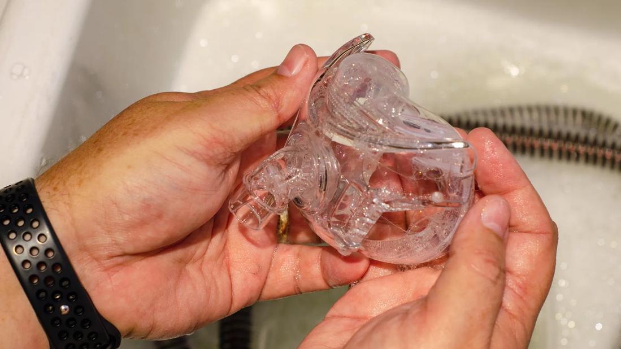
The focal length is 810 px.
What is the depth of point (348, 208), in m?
0.349
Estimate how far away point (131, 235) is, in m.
0.351
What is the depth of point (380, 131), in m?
0.339
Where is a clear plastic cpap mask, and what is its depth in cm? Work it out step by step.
Location: (365, 164)
Opposite edges: (289, 136), (469, 204)
Size in pixels = sqrt((469 - 289)**2 + (204 - 136)**2) = 192 px
Actual size ~ 8.3 cm
Distance = focal length * actual size / size in pixels = 810 * 8.3 / 192 = 35.0 cm
